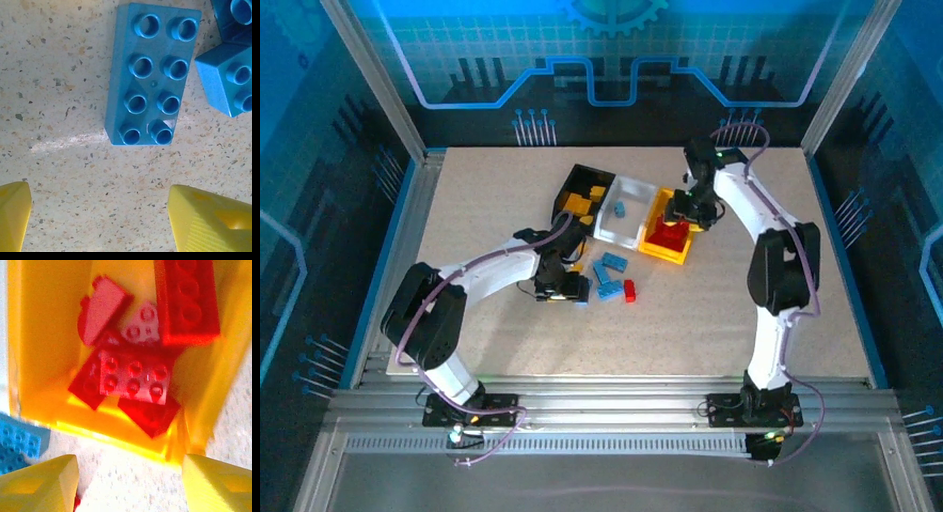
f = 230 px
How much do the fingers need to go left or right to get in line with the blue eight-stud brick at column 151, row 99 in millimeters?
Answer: 23 millimetres to the right, more or less.
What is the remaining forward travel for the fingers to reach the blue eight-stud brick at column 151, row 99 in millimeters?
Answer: 27 millimetres ahead.
